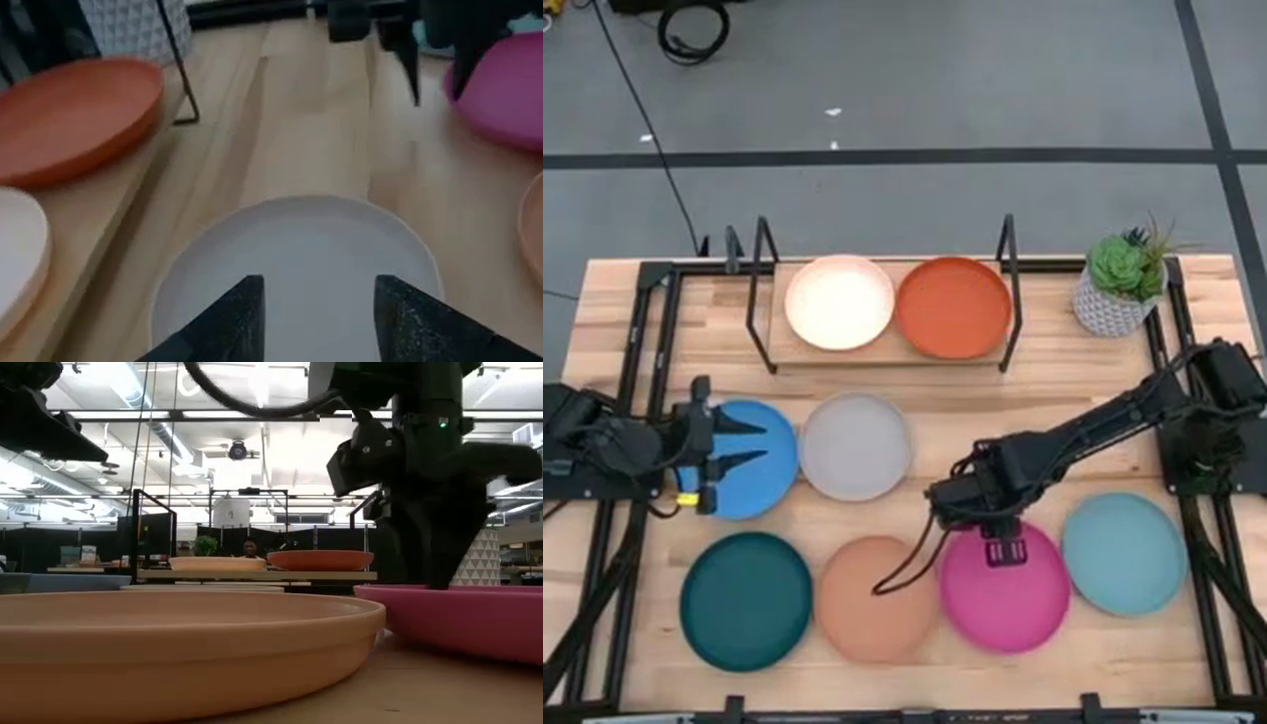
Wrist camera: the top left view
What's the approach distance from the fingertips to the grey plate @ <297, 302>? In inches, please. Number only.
6.8
